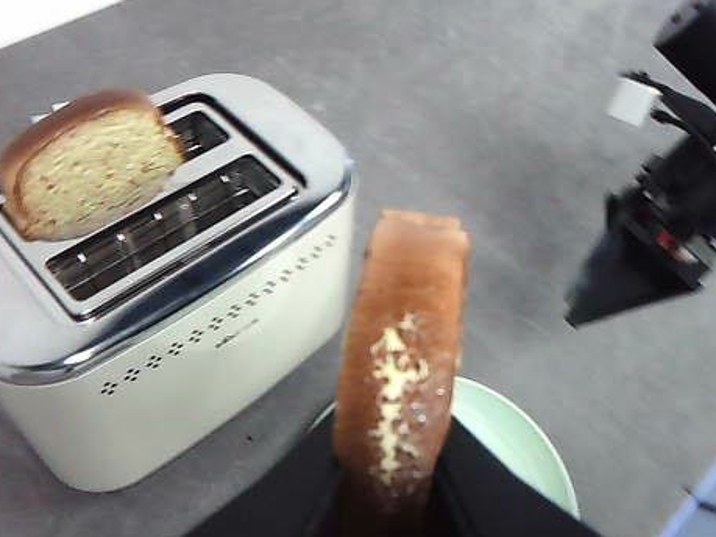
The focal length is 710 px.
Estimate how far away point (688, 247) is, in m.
0.454
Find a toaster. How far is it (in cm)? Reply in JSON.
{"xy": [120, 341], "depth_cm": 37.3}
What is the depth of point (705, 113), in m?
0.446
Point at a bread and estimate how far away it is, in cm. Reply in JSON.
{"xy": [100, 155], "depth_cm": 39.9}
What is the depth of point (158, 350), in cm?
39.5
